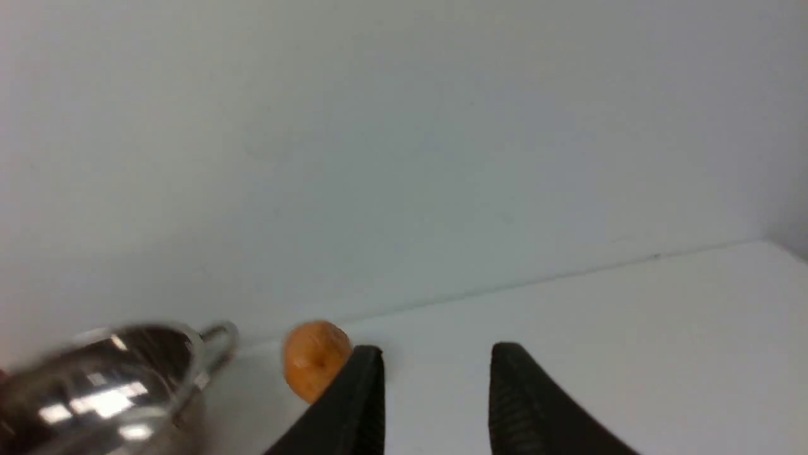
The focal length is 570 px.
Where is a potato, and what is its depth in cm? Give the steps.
Position in the image: (314, 359)
Endpoints: (288, 384), (335, 325)
Size in pixels = sqrt((335 - 288)^2 + (384 - 325)^2) = 75 px
Physical size ≈ 6.4 cm
Distance = focal length * physical size / size in pixels = 570 * 6.4 / 75 = 48.6 cm
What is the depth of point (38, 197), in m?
0.574
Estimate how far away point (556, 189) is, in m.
0.559
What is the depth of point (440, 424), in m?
0.435
